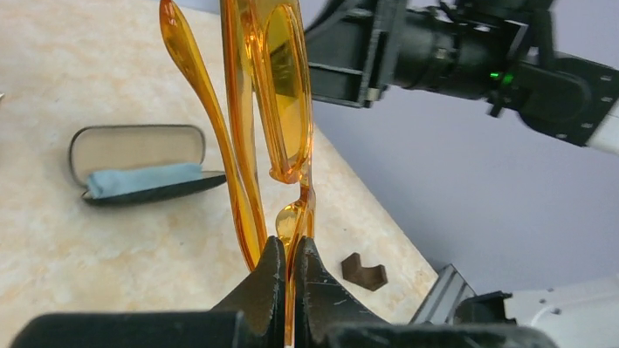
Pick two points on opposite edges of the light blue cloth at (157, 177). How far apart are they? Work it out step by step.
Physical size ~ 12.9 cm
Edges: (88, 185), (202, 173)
Size in pixels = sqrt((202 - 88)**2 + (185 - 173)**2) = 115 px
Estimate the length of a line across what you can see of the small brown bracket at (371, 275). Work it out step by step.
Physical size ~ 7.0 cm
Edges: (342, 262), (387, 283)
Size in pixels = sqrt((387 - 342)**2 + (283 - 262)**2) = 50 px
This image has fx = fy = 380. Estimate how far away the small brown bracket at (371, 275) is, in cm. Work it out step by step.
Depth = focal length * physical size / size in pixels = 380 * 7.0 / 50 = 53.2 cm
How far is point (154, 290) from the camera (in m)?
0.351
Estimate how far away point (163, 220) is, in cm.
40.6
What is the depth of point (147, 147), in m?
0.406
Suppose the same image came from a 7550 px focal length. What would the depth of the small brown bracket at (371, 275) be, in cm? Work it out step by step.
Depth = focal length * physical size / size in pixels = 7550 * 7.0 / 50 = 1057.0 cm
